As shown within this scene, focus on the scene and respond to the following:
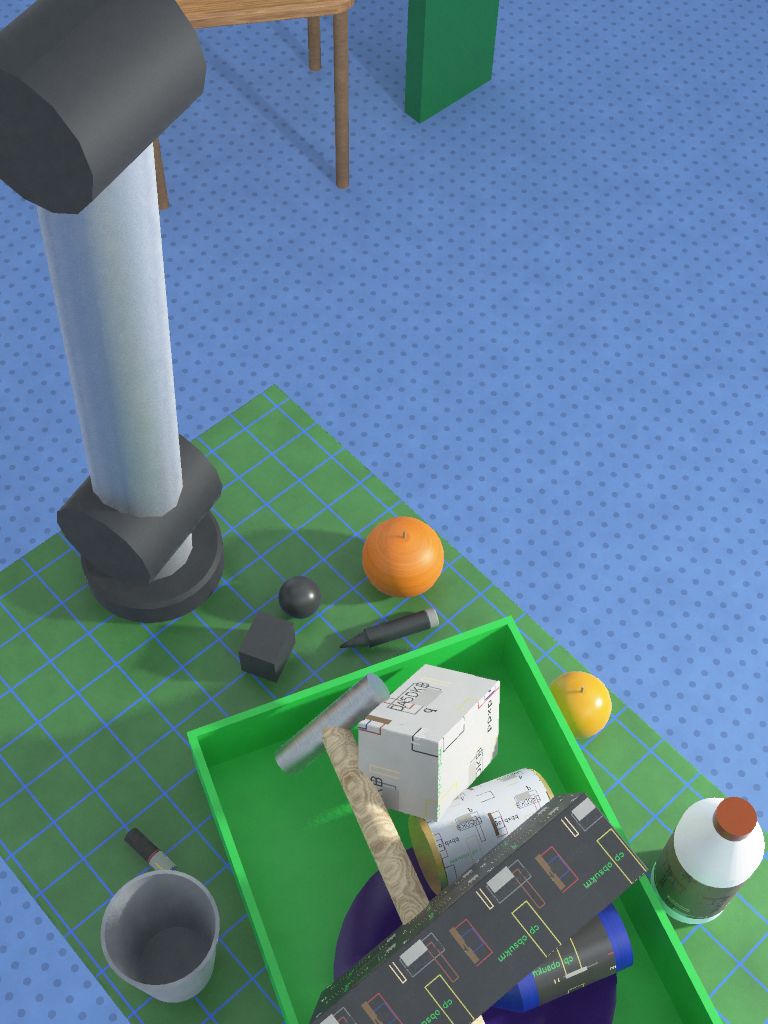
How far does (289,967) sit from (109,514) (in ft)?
1.323

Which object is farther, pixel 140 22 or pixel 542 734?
pixel 542 734

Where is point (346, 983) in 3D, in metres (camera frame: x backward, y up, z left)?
(-0.920, -0.326, 0.026)

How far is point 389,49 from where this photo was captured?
3052 mm

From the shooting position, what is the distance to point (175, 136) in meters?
2.883

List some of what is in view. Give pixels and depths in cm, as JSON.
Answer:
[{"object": "ball", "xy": [299, 597], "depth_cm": 122.6}, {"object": "box", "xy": [430, 740], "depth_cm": 102.8}]

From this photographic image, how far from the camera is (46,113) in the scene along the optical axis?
28.55 inches

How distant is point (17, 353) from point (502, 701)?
1.635m

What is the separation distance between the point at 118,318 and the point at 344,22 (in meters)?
1.735

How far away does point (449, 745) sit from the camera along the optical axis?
1045mm

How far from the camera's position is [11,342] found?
256.4 cm

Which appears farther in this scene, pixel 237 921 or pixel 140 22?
pixel 237 921

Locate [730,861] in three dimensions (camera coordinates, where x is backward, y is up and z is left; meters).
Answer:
(-1.002, -0.263, -0.261)

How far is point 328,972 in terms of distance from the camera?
3.538 feet

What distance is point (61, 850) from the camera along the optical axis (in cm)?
113.3

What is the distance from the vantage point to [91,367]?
3.157 ft

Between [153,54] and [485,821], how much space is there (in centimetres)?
62.1

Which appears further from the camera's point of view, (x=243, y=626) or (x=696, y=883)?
(x=243, y=626)
